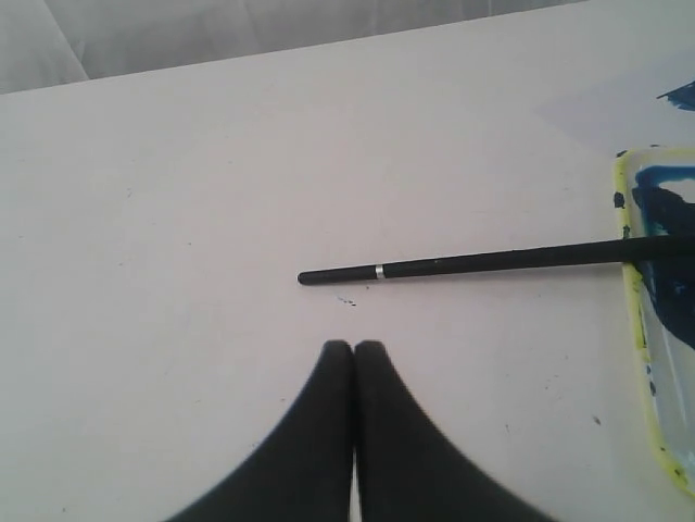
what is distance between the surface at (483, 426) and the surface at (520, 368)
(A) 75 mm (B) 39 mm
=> B
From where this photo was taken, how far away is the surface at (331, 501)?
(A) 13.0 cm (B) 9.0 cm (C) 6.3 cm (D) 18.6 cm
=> C
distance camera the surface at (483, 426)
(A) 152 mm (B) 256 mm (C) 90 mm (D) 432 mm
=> B
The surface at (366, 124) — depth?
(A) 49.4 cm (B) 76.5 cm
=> A
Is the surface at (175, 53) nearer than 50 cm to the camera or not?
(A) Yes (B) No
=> B
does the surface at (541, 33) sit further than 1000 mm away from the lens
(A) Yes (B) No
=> B
